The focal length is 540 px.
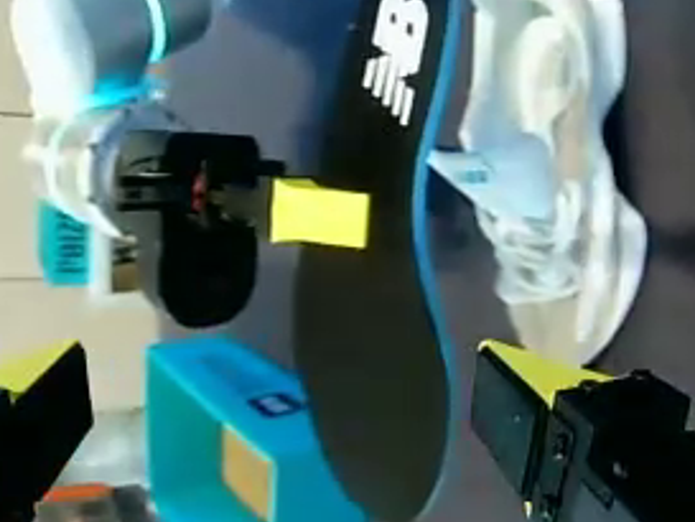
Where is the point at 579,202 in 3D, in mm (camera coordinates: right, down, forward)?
(139, -29, 301)

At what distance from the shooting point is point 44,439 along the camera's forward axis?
3.45 inches

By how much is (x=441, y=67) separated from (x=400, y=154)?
37 mm

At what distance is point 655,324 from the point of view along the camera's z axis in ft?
1.16

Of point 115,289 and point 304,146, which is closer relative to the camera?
point 304,146

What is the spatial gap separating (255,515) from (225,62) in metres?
0.74

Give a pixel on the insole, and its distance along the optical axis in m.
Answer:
[395, 263], 0.207 m

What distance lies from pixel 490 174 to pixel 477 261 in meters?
0.21

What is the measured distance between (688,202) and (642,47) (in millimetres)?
117

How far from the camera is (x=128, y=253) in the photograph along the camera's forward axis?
180.6 cm

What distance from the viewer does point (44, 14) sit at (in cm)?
31.3

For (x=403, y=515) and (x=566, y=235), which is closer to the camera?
(x=403, y=515)

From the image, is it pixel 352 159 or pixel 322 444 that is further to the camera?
pixel 322 444

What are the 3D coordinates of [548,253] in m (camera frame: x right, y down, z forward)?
(0.124, -0.001, 0.319)

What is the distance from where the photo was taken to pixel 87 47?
0.33m

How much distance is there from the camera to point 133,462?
4.01 meters

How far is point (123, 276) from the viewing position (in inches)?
71.07

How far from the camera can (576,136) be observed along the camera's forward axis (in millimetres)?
292
